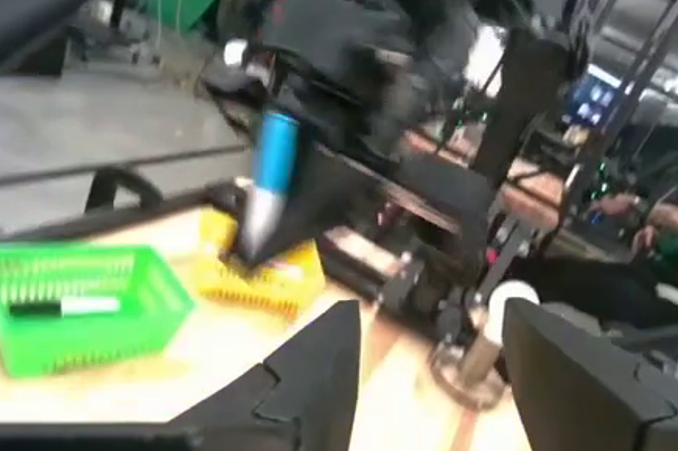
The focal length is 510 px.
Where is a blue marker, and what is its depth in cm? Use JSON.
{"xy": [279, 129], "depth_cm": 25.2}
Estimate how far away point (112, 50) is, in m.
4.025
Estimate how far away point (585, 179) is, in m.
2.642
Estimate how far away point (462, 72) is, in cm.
29.2
